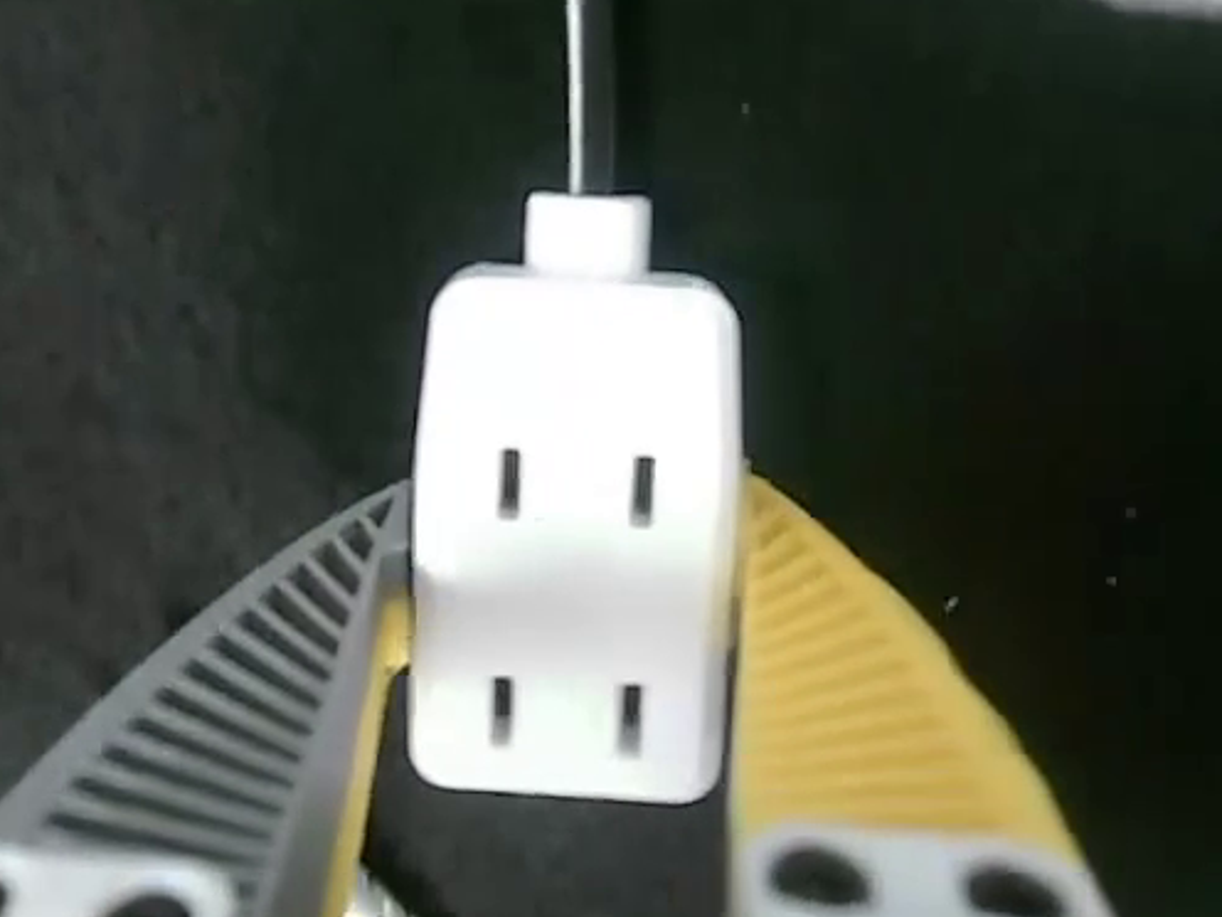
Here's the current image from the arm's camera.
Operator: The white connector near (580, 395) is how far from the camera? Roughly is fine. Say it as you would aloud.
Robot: one hundred one millimetres
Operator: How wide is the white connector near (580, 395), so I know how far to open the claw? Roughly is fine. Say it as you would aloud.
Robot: thirty millimetres
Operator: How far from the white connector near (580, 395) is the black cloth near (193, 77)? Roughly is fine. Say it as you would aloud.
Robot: forty-eight millimetres
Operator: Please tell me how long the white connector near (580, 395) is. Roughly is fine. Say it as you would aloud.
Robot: fifty-seven millimetres
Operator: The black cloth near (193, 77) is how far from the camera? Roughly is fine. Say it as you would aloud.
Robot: one hundred seven millimetres
